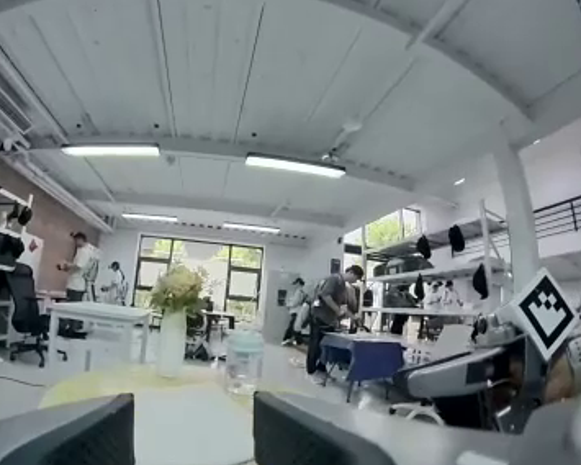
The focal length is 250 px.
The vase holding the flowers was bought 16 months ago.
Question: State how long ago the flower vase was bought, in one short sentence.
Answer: The vase was bought 16 months ago.

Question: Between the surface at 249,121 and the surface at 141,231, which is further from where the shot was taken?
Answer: The surface at 141,231

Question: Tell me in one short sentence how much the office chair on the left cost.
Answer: The photo can't show how much the chair cost.

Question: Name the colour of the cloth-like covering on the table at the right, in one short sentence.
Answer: It is dark blue.

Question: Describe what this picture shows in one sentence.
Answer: A wide-angle view of a bright workshop-like room with several people standing around, tables, shelves, large windows, and a vase of flowers beyond two dark gripper fingers in the foreground.

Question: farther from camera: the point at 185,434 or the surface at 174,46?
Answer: The surface at 174,46

